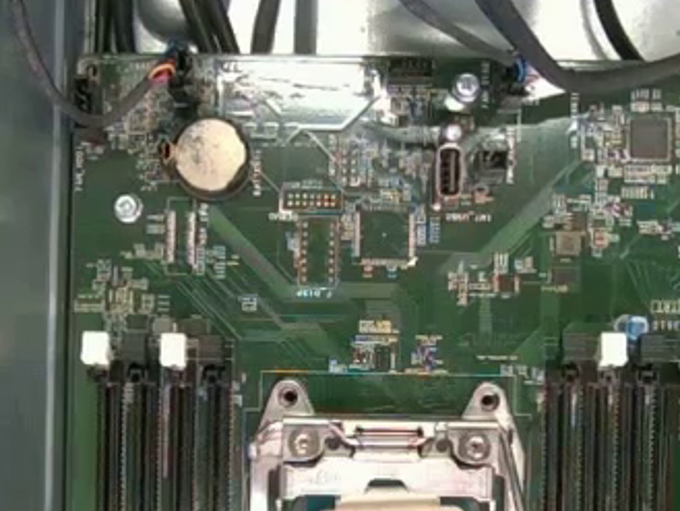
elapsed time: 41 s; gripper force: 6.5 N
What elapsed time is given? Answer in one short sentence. The elapsed time given is 41 s.
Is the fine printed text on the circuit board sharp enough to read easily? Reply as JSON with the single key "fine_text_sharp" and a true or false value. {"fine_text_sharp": false}
Quick one: the spot at (133, 40) or the cpu cover seen at (387, 449), which is farther out from the camera? Use a full sentence. Seen from the camera, of the cpu cover seen at (387, 449) and the spot at (133, 40) the further one is the spot at (133, 40).
Going by depth from the camera, is the spot at (621, 152) the nearer one relative to the spot at (44, 75)? (yes/no) no
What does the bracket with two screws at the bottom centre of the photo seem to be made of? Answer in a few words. Silvery metal
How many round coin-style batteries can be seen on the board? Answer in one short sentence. There is one round coin-style battery on the board.
